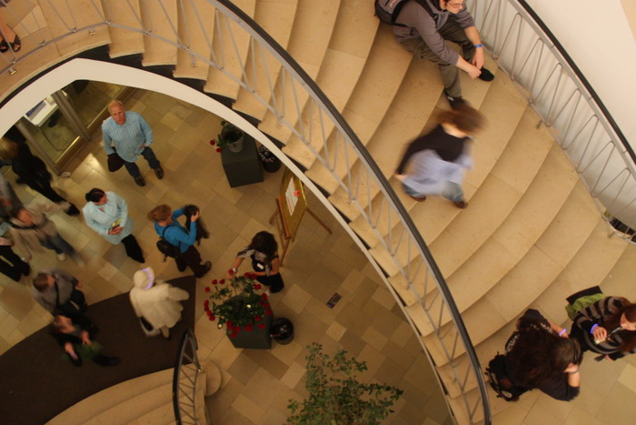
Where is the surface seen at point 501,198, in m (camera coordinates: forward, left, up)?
(6.30, -1.77, 0.13)

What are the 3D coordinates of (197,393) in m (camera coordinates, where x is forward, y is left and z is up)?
(7.22, 1.35, -2.03)

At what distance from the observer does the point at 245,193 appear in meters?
8.62

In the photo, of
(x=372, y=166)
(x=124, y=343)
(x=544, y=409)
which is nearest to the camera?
(x=372, y=166)

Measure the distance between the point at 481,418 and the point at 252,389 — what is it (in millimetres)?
2827

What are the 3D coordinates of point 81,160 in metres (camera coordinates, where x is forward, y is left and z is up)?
(8.86, 3.25, 0.71)

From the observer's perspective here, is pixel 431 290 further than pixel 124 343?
No

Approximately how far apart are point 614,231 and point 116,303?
5764mm

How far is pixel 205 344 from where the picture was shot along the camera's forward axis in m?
7.78

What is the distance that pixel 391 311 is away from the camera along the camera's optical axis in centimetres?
780

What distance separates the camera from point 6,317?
7965 millimetres

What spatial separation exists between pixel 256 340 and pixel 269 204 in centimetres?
195

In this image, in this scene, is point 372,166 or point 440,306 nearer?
point 372,166

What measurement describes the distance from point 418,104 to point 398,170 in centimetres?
112

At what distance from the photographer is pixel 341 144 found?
6.13 m

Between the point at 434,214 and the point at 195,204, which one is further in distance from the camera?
the point at 195,204

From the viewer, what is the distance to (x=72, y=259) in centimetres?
822

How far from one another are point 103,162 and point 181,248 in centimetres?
234

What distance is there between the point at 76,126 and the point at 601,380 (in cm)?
705

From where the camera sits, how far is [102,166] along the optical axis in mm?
8840

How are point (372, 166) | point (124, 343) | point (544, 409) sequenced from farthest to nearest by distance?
point (124, 343)
point (544, 409)
point (372, 166)

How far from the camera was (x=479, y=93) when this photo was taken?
6528 mm

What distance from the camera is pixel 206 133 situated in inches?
357
